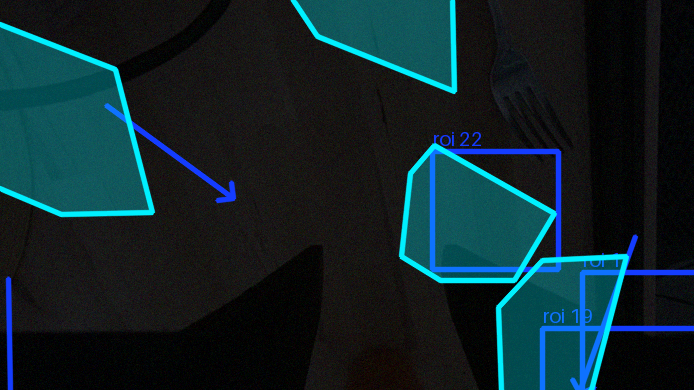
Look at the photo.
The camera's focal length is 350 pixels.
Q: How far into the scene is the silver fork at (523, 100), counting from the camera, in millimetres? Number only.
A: 220
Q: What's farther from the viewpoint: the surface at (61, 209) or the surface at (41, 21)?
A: surface at (61, 209)
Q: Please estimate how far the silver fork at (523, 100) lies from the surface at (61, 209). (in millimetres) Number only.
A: 322
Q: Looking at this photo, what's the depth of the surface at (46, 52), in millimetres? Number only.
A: 214
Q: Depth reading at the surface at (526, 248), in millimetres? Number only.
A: 254
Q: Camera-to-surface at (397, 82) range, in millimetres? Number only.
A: 220
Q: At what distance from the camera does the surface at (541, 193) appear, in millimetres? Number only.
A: 241
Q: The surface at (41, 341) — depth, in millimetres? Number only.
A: 34
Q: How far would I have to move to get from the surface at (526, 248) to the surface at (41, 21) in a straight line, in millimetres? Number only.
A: 347
